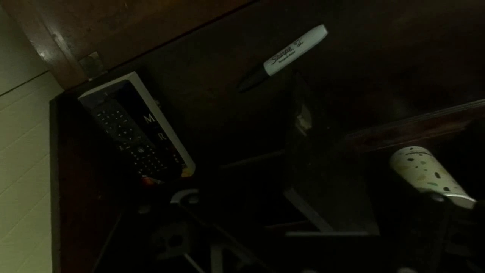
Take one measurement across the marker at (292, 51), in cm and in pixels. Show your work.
Physical span: about 14.1 cm
Endpoints: (238, 90), (326, 28)
Span in the image = sqrt((326 - 238)^2 + (90 - 28)^2) = 108 px
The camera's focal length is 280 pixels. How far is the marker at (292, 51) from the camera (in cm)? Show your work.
Depth = focal length * physical span / span in the image = 280 * 14.1 / 108 = 36.6 cm
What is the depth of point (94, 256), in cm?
45.1
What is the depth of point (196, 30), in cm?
37.4
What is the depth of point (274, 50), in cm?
37.0
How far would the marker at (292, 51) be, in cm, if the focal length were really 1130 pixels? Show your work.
Depth = focal length * physical span / span in the image = 1130 * 14.1 / 108 = 147.5 cm
